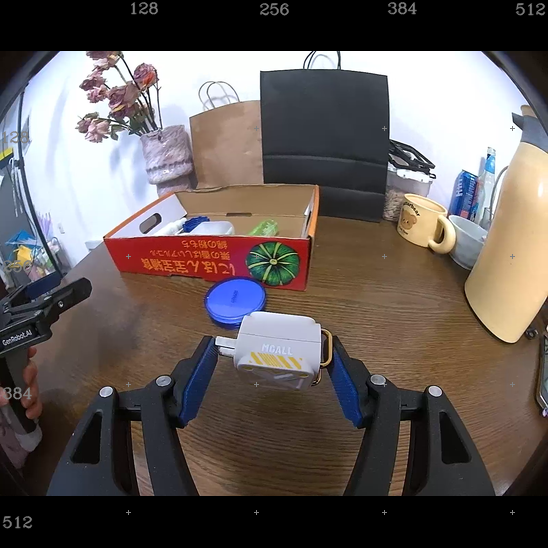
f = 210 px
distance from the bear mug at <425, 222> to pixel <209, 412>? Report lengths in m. 0.408 m
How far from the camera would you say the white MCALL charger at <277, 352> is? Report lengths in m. 0.096 m
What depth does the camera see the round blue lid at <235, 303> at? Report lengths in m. 0.211 m
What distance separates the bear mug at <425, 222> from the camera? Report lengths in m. 0.285 m
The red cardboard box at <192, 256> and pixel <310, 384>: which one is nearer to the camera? pixel <310, 384>
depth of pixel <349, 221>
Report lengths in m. 0.395 m
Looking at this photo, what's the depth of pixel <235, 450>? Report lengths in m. 0.116 m
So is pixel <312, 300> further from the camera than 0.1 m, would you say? yes
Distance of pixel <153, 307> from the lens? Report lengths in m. 0.235 m
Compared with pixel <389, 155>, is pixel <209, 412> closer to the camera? yes
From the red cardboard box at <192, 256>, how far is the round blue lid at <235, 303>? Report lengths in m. 0.083 m
